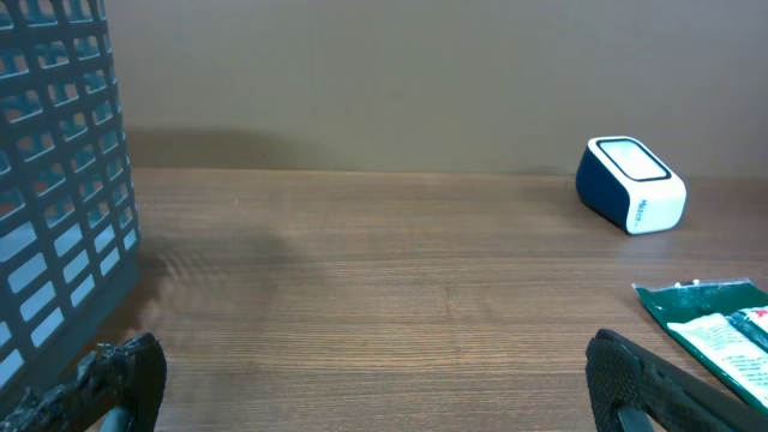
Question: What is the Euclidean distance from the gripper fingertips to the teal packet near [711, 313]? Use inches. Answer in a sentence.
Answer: Measured from the fingertips, the teal packet near [711, 313] is 15.9 in away.

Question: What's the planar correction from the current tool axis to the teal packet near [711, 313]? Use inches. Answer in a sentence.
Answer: To line the gripper up with the teal packet near [711, 313] in its own frame, it should move 11.9 in to the right and 6.5 in down.

